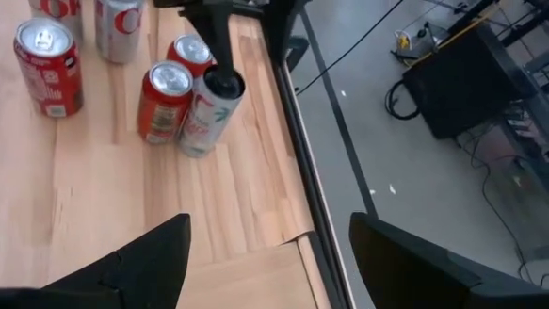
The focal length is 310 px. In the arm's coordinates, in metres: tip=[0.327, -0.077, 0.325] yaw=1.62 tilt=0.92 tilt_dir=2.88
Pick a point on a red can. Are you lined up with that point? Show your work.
Red can: pixel (45, 48)
Spot straight below the gripper: (154, 306)
Offset right in the image ≈ -0.169 m
Offset up in the image ≈ 0.244 m
Image right, in the arm's axes = (cos(yaw), sin(yaw)) = (cos(1.62), sin(1.62)) = (-0.049, 0.999)
Image up, in the arm's axes = (-sin(yaw), cos(yaw)) = (-0.999, -0.049)
Move = offset right × image right + offset up × image up = -0.169 × (-0.049, 0.999) + 0.244 × (-0.999, -0.049) = (-0.235, -0.181) m
Target = tip + move = (0.327, -0.077) + (-0.235, -0.181) = (0.092, -0.258) m
Length of the move = √((-0.235)² + (-0.181)²) = 0.297 m
Lined up (within 0.02 m)? 0.297 ≥ 0.02, so no
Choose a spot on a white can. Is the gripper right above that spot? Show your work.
White can: pixel (217, 97)
Spot straight below the gripper: (154, 306)
Offset right in the image ≈ 0.022 m
Offset up in the image ≈ 0.215 m
Image right, in the arm's axes = (cos(yaw), sin(yaw)) = (cos(1.62), sin(1.62)) = (-0.049, 0.999)
Image up, in the arm's axes = (-sin(yaw), cos(yaw)) = (-0.999, -0.049)
Move = offset right × image right + offset up × image up = 0.022 × (-0.049, 0.999) + 0.215 × (-0.999, -0.049) = (-0.216, 0.011) m
Target = tip + move = (0.327, -0.077) + (-0.216, 0.011) = (0.111, -0.066) m
Length of the move = √((-0.216)² + 0.011²) = 0.216 m
Lined up (within 0.02 m)? 0.216 ≥ 0.02, so no
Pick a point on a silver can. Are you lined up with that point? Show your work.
Silver can: pixel (119, 13)
Spot straight below the gripper: (154, 306)
Offset right in the image ≈ -0.114 m
Offset up in the image ≈ 0.354 m
Image right, in the arm's axes = (cos(yaw), sin(yaw)) = (cos(1.62), sin(1.62)) = (-0.049, 0.999)
Image up, in the arm's axes = (-sin(yaw), cos(yaw)) = (-0.999, -0.049)
Move = offset right × image right + offset up × image up = -0.114 × (-0.049, 0.999) + 0.354 × (-0.999, -0.049) = (-0.348, -0.131) m
Target = tip + move = (0.327, -0.077) + (-0.348, -0.131) = (-0.021, -0.208) m
Length of the move = √((-0.348)² + (-0.131)²) = 0.372 m
Lined up (within 0.02 m)? 0.372 ≥ 0.02, so no
